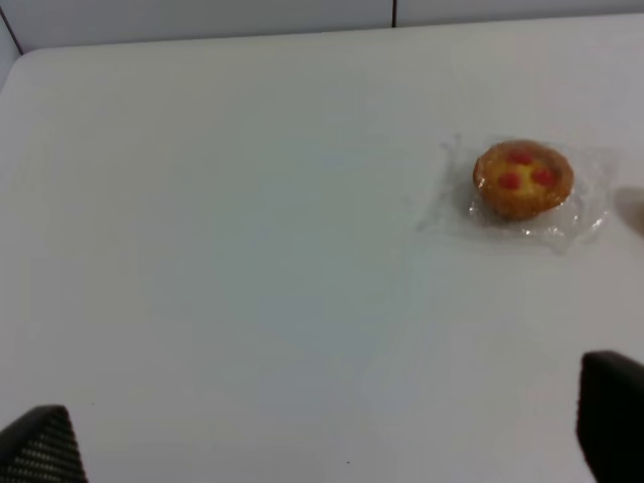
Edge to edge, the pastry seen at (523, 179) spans 75 millimeters.
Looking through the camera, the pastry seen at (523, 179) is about 476 millimeters away.
